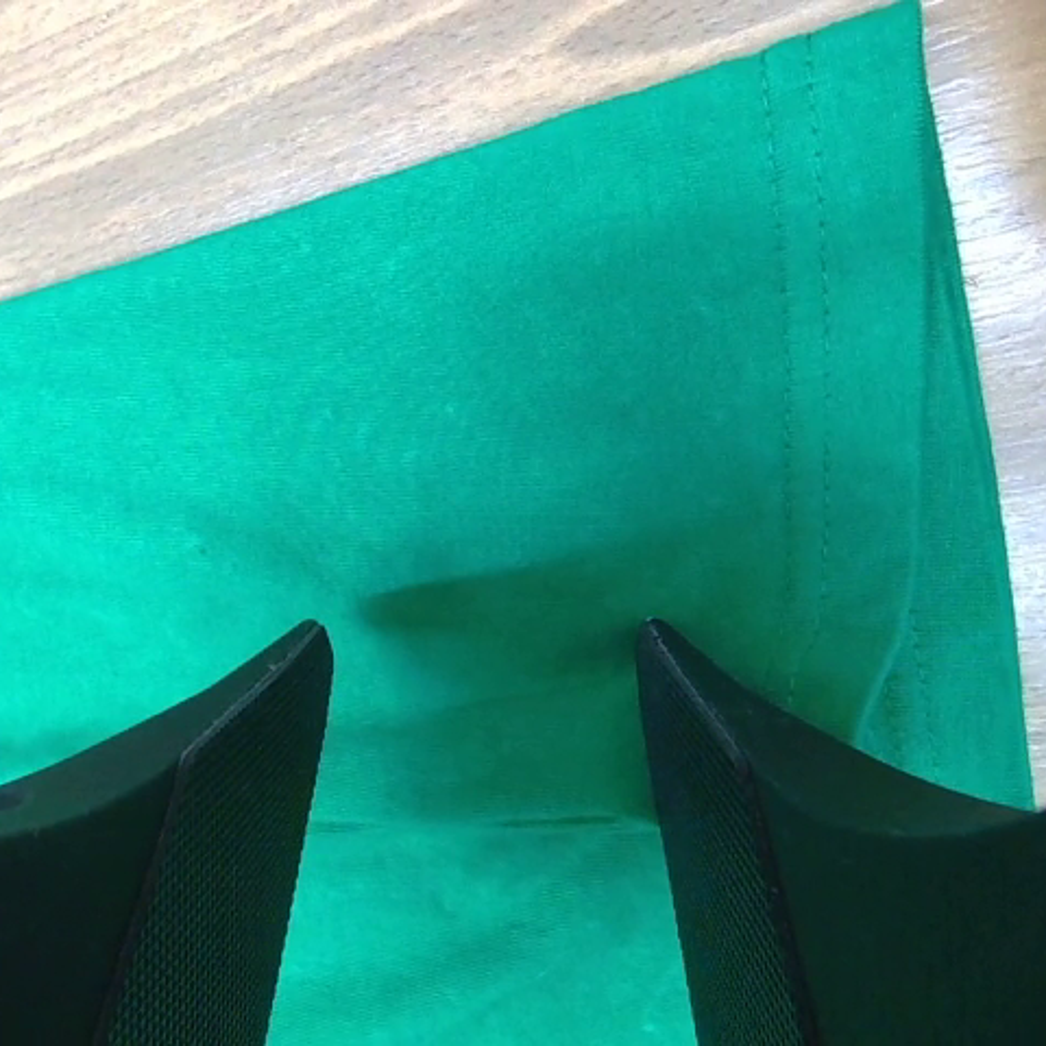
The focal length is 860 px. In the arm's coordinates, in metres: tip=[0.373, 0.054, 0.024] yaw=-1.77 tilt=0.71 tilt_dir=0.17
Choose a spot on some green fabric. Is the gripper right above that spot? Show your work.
Green fabric: at (617, 365)
Where the gripper would land: (499, 620)
Gap right in the image: about 0.022 m
Gap up in the image: about 0.047 m
Image right, in the arm's axes = (cos(yaw), sin(yaw)) = (cos(-1.77), sin(-1.77)) = (-0.198, -0.980)
Image up, in the arm's axes = (-sin(yaw), cos(yaw)) = (0.980, -0.198)
Move = gap right * image right + gap up * image up = 0.022 * (-0.198, -0.980) + 0.047 * (0.980, -0.198) = (0.042, -0.031) m
New position = tip + move = (0.373, 0.054) + (0.042, -0.031) = (0.415, 0.023) m
Distance to move = sqrt(0.042^2 + (-0.031)^2) = 0.052 m
Lined up (within 0.02 m)? 0.052 >= 0.02, so no
